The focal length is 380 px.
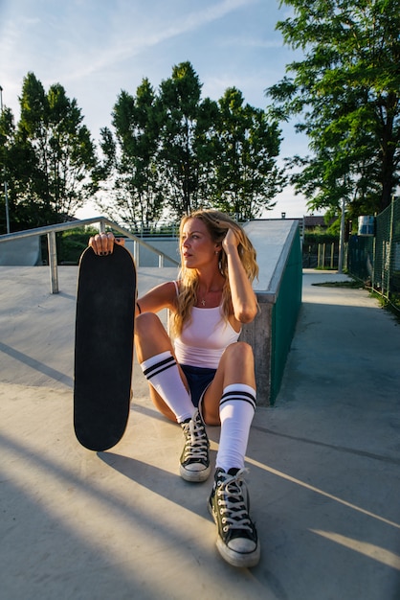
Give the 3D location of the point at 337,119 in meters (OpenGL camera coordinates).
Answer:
(4.73, 6.21, -13.11)

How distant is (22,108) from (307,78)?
15.0m

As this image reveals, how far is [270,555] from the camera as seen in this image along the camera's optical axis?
1.25 meters

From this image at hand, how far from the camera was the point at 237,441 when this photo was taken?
1498mm

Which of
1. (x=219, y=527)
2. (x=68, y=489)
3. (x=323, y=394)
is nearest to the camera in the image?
(x=219, y=527)

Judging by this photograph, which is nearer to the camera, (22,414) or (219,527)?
(219,527)

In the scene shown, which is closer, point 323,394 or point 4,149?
point 323,394

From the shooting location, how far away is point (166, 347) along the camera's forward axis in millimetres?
1917

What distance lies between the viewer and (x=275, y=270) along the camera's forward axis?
9.37 ft

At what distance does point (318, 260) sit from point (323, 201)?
14525mm

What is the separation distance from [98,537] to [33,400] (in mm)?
1438

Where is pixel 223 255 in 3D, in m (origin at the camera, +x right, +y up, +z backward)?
(0.13, 0.25, -2.15)

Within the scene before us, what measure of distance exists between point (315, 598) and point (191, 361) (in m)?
1.15

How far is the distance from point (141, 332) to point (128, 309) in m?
0.13

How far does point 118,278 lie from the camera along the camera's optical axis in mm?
1926

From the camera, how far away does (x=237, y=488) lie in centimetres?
139

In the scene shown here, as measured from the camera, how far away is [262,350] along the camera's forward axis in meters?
2.46

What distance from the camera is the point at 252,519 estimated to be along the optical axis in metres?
1.43

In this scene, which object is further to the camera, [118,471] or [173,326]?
[173,326]

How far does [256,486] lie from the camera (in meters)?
1.64

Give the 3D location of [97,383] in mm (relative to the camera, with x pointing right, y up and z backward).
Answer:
(-501, -408, -1855)

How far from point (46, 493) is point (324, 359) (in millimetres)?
2689

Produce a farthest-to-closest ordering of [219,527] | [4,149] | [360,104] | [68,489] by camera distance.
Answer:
[4,149], [360,104], [68,489], [219,527]
